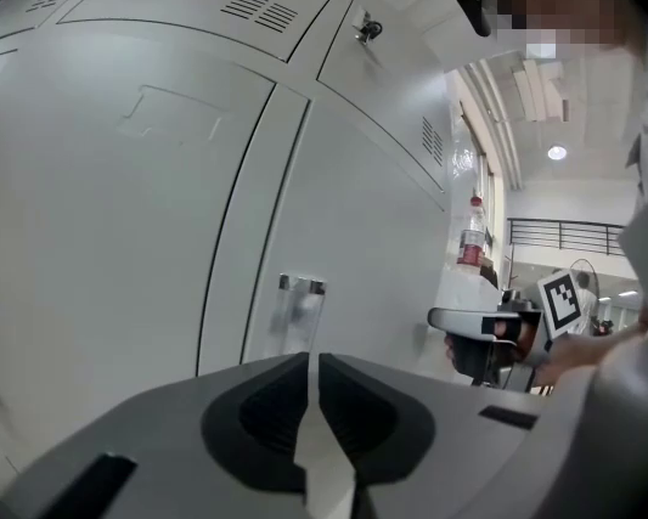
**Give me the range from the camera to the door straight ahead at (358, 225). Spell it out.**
one hundred sixty-eight millimetres

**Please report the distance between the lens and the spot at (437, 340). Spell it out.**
two hundred ninety millimetres

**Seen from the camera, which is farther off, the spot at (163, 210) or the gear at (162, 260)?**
not in view

